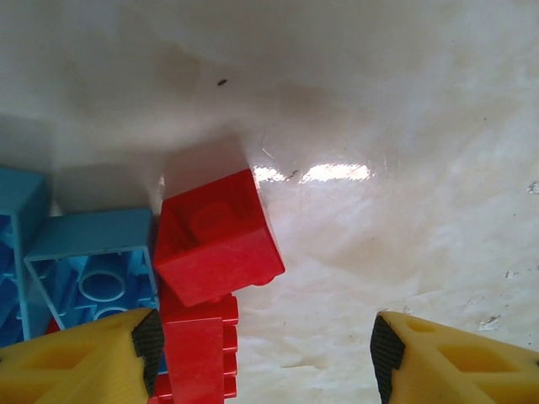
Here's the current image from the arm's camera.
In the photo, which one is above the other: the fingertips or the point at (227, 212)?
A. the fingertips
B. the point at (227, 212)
B.
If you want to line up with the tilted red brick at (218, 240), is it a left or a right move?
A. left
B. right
A.
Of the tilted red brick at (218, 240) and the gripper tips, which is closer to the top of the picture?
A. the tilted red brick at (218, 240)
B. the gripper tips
A.
